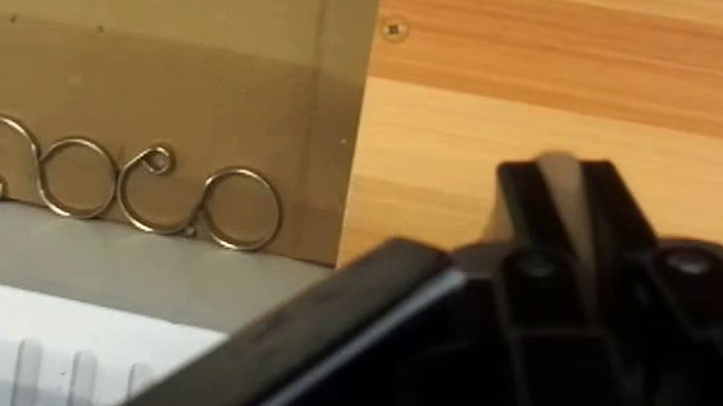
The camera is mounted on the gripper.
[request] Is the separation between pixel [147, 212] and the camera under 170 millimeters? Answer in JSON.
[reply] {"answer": false}
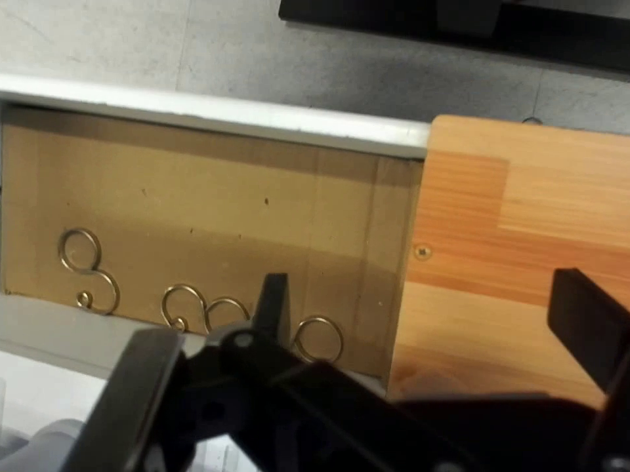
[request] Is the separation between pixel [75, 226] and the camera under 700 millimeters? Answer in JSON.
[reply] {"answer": true}
